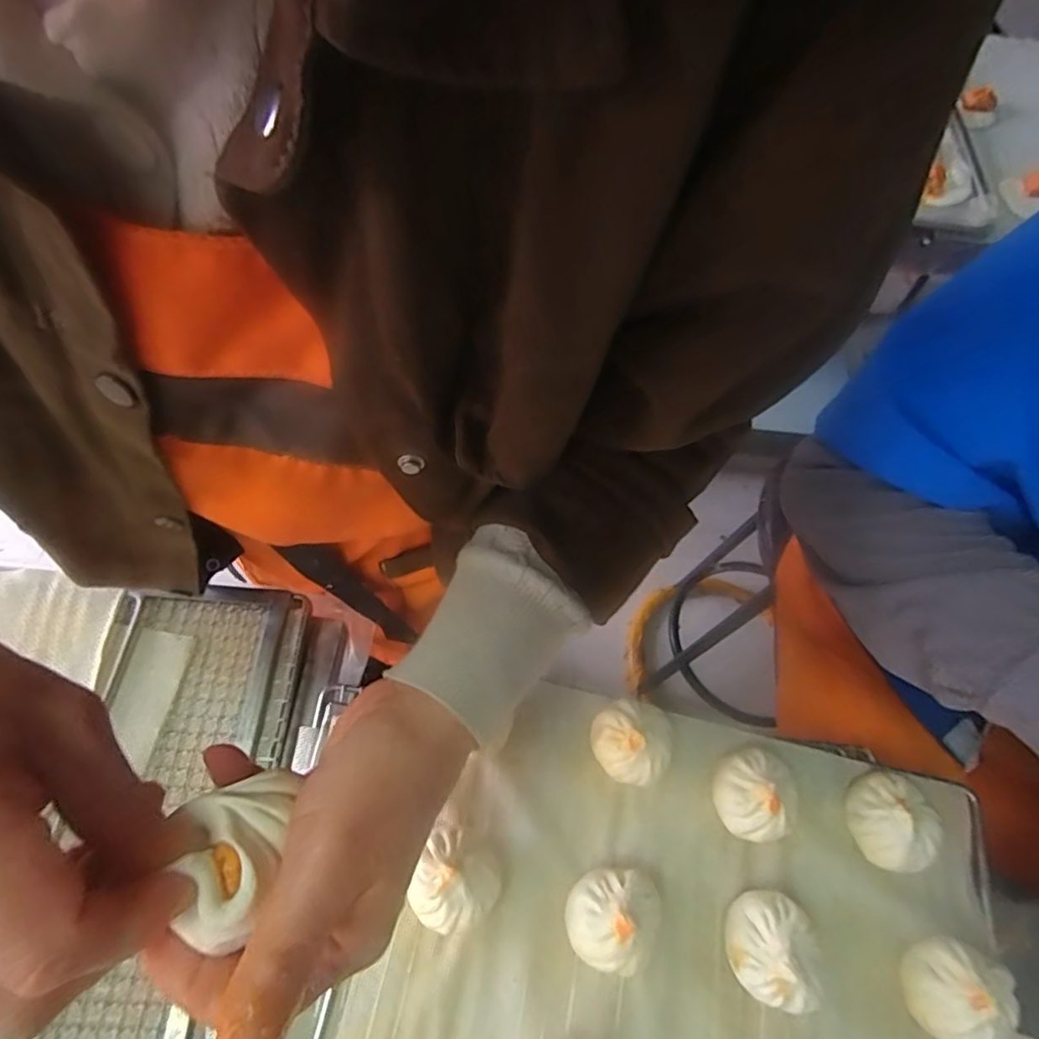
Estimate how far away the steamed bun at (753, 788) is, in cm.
38.6
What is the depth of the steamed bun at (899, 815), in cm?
38.2
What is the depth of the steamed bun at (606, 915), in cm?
35.2
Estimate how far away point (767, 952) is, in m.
0.322
